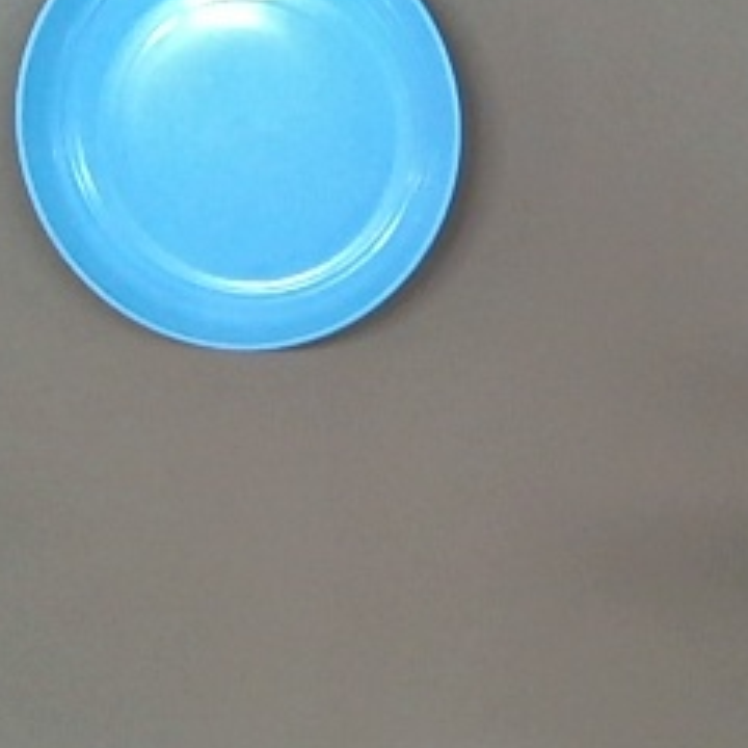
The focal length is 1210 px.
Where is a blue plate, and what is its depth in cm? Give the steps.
Position in the image: (235, 82)
Opposite edges: (17, 123), (459, 123)
Span in pixels = 459 - 17 = 442 px
Actual span ≈ 19.8 cm
Depth = focal length × actual span / span in pixels = 1210 × 19.8 / 442 = 54.2 cm
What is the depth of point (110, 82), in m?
0.547
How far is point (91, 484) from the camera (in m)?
0.600
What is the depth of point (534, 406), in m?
0.585
